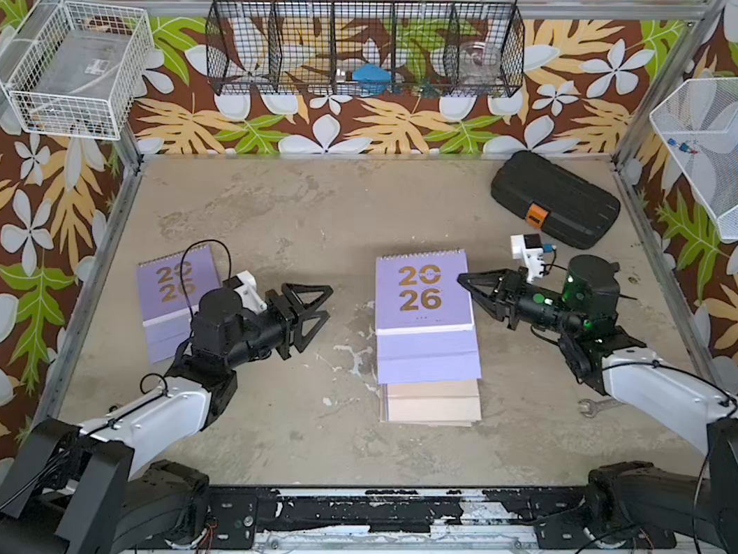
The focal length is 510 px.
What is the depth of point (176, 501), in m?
0.624
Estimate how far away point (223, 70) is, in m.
1.002
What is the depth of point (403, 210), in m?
1.139
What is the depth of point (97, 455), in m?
0.441
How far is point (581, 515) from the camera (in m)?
0.749
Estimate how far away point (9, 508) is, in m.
0.425
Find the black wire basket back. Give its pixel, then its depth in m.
(276, 38), 0.988 m
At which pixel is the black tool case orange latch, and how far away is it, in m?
(572, 209), 1.061 m
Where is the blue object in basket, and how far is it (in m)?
(373, 80), 0.956 m
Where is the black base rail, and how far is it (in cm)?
(558, 518), 75.6 cm
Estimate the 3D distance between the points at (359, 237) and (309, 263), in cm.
11.9
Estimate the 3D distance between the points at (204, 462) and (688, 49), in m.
1.165
